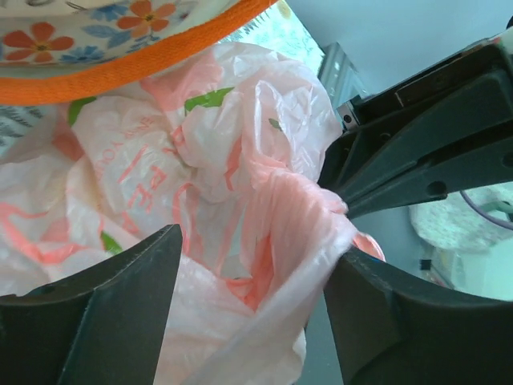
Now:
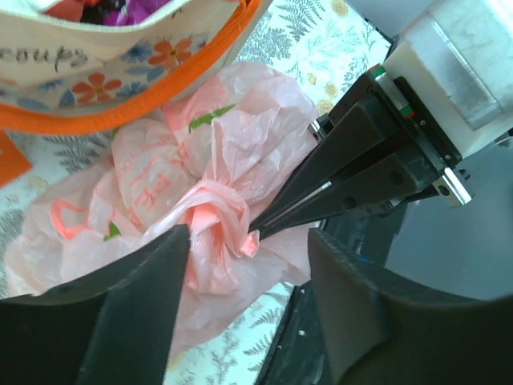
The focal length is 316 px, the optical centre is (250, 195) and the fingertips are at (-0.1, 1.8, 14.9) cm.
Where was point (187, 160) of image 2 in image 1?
[184, 147]
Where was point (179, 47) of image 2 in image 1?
[159, 13]
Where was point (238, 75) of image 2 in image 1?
[238, 55]
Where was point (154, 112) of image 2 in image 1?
[126, 89]
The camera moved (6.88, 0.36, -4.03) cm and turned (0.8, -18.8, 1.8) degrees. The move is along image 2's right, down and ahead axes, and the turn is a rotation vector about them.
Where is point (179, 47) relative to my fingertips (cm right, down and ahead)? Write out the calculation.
In image 1: (159, 13)
Lens distortion: small
Corrected for the turn = (159, 13) rotated by (-0.8, 18.8, -1.8) degrees = (260, 27)
Parallax in x = 260 - 179 = 81 px
Pixels from centre = 260 - 250 = 10 px
Depth = (focal length * move right - pixels from centre * move ahead) / parallax = (316 * 6.88 - 10 * (-4.03)) / 81 = (2174.08 - (-40.3)) / 81 = 2214.38 / 81 = 27.3 cm
Right of the camera = (x - centre x) * depth / focal length = (179 - 250) * 27.3 / 316 = -6.1 cm
Down from the camera = (y - centre y) * depth / focal length = (47 - 195) * 27.3 / 316 = -12.8 cm
Offset = (right, down, depth) - fingertips = (-6.1, -12.8, 27.3) - (-0.1, 1.8, 14.9) = (-6.0, -14.6, 12.4) cm
Would the fingertips close on that exact spot? no
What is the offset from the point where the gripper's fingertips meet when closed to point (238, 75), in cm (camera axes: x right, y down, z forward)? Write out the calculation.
In image 1: (238, 55)
Lens distortion: small
Corrected for the turn = (238, 55) rotated by (-0.8, 18.8, -1.8) degrees = (339, 54)
Parallax in x = 339 - 238 = 101 px
Pixels from centre = 339 - 250 = 89 px
Depth = (focal length * move right - pixels from centre * move ahead) / parallax = (316 * 6.88 - 89 * (-4.03)) / 101 = (2174.08 - (-358.67)) / 101 = 2532.75 / 101 = 25.1 cm
Right of the camera = (x - centre x) * depth / focal length = (238 - 250) * 25.1 / 316 = -1.0 cm
Down from the camera = (y - centre y) * depth / focal length = (75 - 195) * 25.1 / 316 = -9.5 cm
Offset = (right, down, depth) - fingertips = (-1.0, -9.5, 25.1) - (-0.1, 1.8, 14.9) = (-0.9, -11.3, 10.2) cm
Would the fingertips close on that exact spot? no
